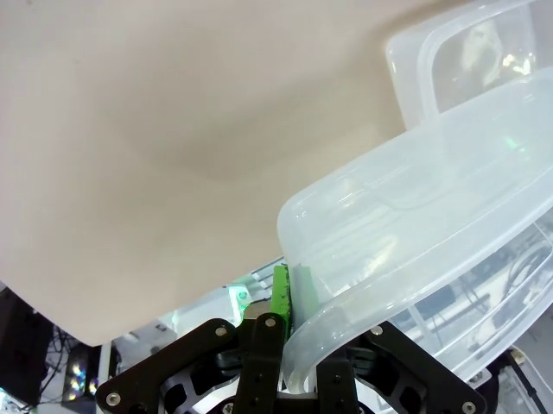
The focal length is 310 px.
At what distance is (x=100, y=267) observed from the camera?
1.204ft

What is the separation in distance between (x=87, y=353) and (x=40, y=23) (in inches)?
79.30

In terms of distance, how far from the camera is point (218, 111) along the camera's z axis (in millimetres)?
295

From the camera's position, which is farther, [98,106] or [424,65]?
[98,106]

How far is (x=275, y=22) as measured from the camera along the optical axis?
25.6 centimetres

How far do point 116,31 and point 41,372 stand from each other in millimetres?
1481

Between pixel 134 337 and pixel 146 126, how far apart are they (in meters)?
1.68

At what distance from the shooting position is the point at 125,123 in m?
0.28

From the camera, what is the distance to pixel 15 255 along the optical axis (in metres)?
0.32

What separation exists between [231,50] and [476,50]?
0.31 meters

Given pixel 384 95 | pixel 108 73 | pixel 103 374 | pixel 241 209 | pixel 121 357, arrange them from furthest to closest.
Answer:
pixel 121 357
pixel 103 374
pixel 241 209
pixel 384 95
pixel 108 73

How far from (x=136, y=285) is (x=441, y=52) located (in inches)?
19.53

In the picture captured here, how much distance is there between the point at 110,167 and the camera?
0.30 meters

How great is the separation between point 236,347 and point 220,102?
24.7 centimetres

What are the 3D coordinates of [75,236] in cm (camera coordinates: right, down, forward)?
(-25.0, 3.1, 33.4)

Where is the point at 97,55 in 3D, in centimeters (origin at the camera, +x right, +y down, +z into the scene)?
(-16.7, -14.6, 23.3)

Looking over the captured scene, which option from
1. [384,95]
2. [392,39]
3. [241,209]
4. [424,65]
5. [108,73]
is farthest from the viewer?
[241,209]

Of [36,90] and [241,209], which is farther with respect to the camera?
[241,209]

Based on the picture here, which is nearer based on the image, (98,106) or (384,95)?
(98,106)

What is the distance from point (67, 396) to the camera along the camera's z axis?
147.2 centimetres

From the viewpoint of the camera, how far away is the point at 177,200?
340 mm

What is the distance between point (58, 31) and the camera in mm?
207

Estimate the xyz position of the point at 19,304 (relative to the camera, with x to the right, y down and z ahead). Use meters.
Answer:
(-1.222, 0.441, 1.079)
